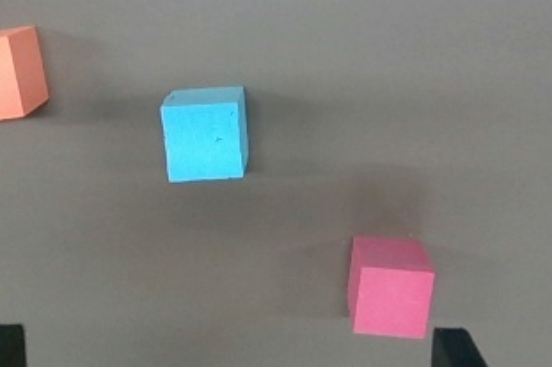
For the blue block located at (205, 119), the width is 2.4 inches.
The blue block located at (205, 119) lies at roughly 20.2 inches from the camera.
